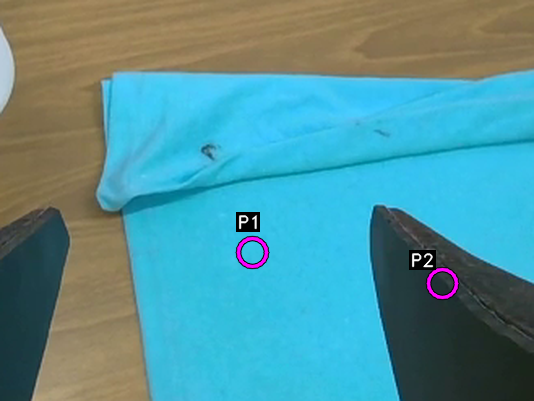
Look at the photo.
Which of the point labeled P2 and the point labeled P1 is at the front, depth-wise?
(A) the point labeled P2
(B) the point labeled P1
A
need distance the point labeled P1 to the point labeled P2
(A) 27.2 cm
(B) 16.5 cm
A
